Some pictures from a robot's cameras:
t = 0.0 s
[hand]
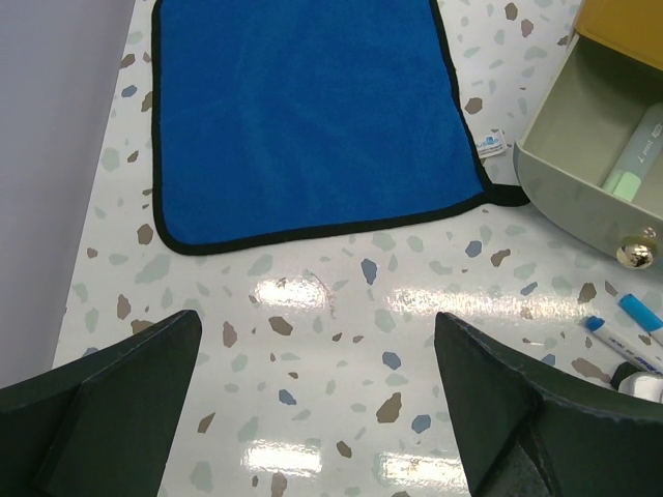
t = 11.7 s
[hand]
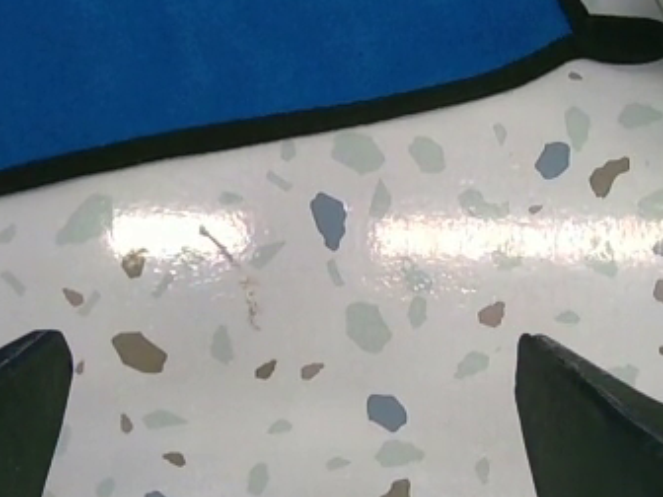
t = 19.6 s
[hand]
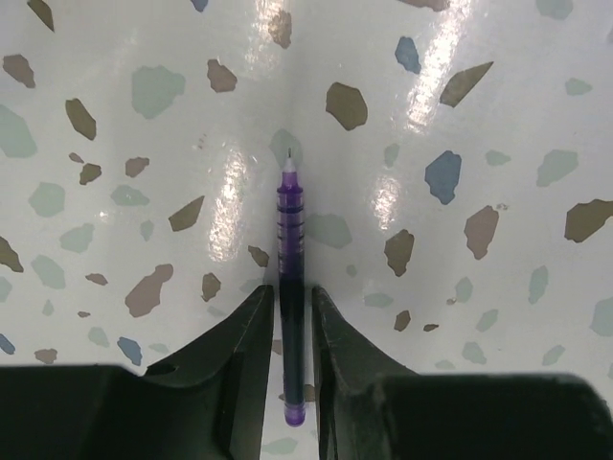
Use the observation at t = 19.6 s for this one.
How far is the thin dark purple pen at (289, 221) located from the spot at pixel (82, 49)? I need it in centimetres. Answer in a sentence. My estimate is 8.7 cm.
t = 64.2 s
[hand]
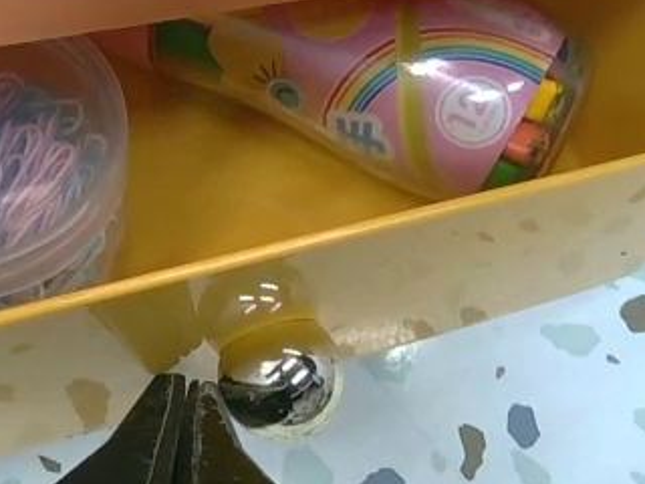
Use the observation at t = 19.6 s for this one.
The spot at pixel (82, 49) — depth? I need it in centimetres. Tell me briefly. Somewhere near 11.9 cm.
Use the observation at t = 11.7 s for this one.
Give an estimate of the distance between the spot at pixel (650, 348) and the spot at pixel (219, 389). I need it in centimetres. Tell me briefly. About 16.1 cm, straight-line.
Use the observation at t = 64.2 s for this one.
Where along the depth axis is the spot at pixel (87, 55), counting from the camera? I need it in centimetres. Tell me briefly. About 15.2 cm from the camera.
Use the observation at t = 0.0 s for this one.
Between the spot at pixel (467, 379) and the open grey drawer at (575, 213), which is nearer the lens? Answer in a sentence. The spot at pixel (467, 379) is in front.
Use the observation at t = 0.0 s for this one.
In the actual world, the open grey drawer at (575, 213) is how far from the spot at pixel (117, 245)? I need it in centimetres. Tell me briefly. About 36.9 cm.
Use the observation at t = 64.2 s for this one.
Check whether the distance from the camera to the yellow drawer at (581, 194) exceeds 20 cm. nope
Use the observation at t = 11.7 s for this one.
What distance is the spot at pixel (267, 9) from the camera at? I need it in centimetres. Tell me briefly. Roughly 29.3 cm.
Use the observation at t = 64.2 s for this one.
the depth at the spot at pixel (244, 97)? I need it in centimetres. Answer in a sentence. I'd say 18.3 cm.
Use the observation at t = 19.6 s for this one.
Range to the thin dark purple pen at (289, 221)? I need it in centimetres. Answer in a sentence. It's 13.4 cm away.
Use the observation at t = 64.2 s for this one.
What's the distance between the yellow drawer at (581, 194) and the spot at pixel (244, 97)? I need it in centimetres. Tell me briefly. Close to 8.3 cm.
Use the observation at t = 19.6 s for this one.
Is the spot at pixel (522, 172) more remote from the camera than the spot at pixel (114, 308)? nope
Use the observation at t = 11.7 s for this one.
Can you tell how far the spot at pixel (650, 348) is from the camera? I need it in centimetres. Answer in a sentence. Its depth is about 28.8 cm.
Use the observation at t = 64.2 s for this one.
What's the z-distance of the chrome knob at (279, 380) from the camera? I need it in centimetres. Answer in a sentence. The camera is 12.8 cm from the chrome knob at (279, 380).
